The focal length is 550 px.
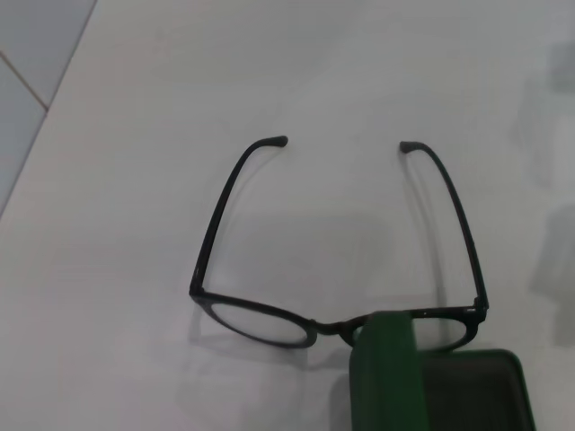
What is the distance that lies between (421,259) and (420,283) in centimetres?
1.5

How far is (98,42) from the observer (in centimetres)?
47.5

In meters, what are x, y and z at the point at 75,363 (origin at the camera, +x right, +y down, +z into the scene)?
(-0.121, 0.086, 0.326)

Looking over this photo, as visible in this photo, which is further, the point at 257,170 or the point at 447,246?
the point at 257,170

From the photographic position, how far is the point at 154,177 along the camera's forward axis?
1.272ft

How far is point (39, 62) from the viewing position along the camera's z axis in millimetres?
415

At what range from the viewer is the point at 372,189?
34.3cm

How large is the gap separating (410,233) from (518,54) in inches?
6.19

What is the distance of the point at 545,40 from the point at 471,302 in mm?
201

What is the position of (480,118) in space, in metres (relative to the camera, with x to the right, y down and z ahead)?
(0.127, -0.064, 0.354)

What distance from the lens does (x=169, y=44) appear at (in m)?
0.458

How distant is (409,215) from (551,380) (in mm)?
114

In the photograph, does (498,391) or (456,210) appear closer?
(498,391)

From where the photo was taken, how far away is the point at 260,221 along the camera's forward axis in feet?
1.145

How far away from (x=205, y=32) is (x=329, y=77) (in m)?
0.124

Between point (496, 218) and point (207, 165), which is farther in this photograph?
point (207, 165)

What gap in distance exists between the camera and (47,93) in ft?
1.390

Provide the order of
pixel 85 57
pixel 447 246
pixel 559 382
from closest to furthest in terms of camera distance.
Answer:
pixel 559 382, pixel 447 246, pixel 85 57

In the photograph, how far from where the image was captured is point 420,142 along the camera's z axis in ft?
1.160

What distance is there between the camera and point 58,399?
31.6cm

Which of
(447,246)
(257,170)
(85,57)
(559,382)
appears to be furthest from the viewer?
(85,57)

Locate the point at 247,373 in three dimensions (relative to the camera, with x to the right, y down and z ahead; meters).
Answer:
(-0.019, 0.085, 0.299)

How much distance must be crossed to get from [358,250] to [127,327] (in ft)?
0.478
